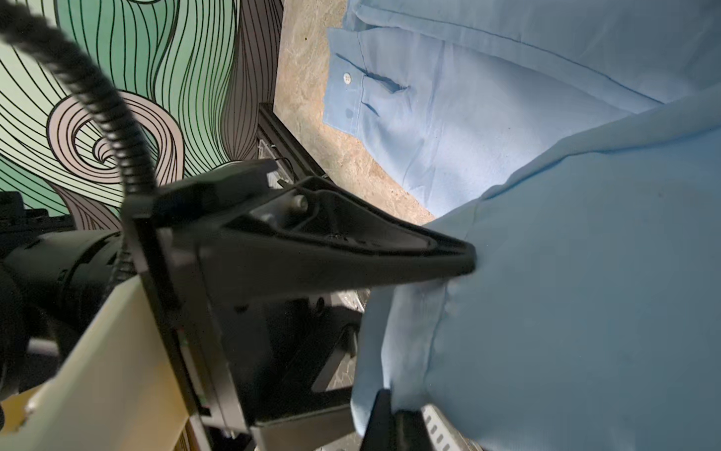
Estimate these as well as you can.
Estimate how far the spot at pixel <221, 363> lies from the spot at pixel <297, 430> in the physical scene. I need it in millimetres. 34
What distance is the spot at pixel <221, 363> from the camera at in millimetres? 113
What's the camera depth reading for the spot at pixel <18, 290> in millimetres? 142
